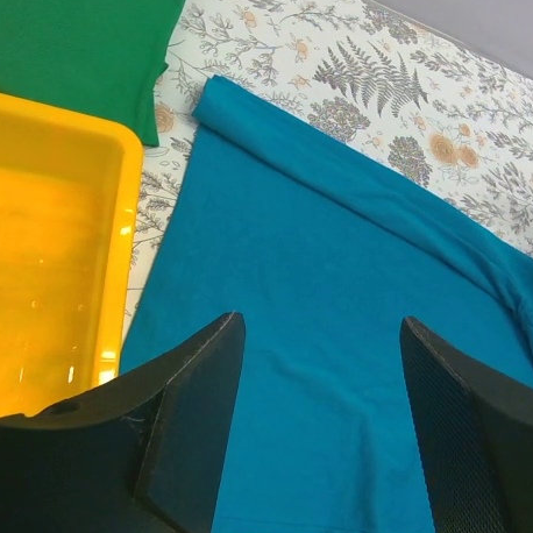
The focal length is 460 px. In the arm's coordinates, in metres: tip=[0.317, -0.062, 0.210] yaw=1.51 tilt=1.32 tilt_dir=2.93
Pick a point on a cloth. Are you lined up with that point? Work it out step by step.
Cloth: at (293, 233)
Where the gripper would land if lowered straight down: (177, 392)
Error right in the image ≈ 0.079 m
Error up in the image ≈ 0.137 m
Image right, in the arm's axes = (cos(yaw), sin(yaw)) = (cos(1.51), sin(1.51)) = (0.061, 0.998)
Image up, in the arm's axes = (-sin(yaw), cos(yaw)) = (-0.998, 0.061)
Move = error right * image right + error up * image up = 0.079 * (0.061, 0.998) + 0.137 * (-0.998, 0.061) = (-0.132, 0.087) m
Target = tip + move = (0.317, -0.062) + (-0.132, 0.087) = (0.185, 0.025) m
Distance to move = sqrt((-0.132)^2 + 0.087^2) = 0.158 m
Lined up (within 0.02 m)? 0.158 >= 0.02, so no
